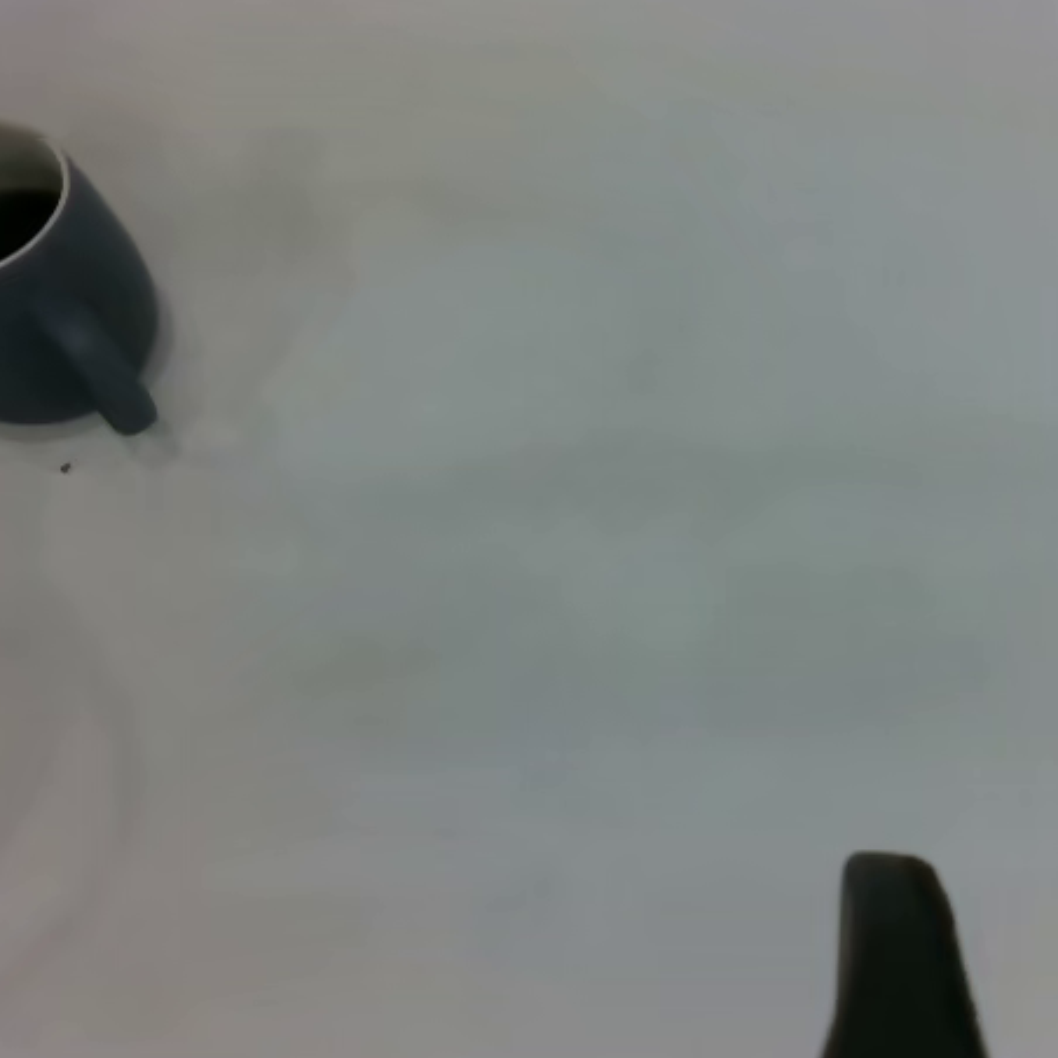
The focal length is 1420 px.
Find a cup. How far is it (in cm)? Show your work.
Pixel: (17, 317)
Edges: (35, 132), (35, 422)
Apparent size = 422 - 132 = 290 px
Real size ~ 10.8 cm
Depth = focal length * real size / apparent size = 1420 * 10.8 / 290 = 52.9 cm
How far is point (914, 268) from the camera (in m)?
0.602
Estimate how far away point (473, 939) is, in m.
0.466
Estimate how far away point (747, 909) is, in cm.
47.2
